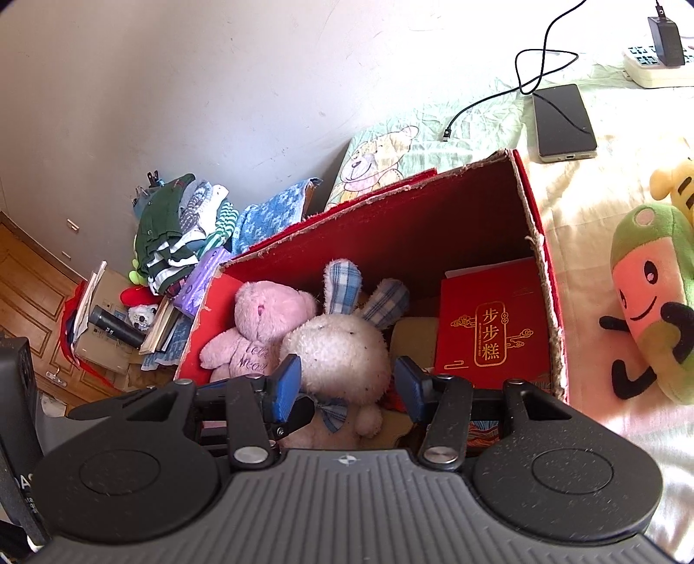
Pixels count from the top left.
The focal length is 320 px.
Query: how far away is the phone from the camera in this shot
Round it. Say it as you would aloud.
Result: twenty-nine centimetres
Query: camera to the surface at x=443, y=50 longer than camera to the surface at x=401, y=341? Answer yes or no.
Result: yes
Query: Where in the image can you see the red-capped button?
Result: not visible
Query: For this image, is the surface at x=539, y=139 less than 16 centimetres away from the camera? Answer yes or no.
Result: no
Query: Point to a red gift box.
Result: x=495, y=321
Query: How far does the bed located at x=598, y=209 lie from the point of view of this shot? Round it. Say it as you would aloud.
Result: twenty-three centimetres
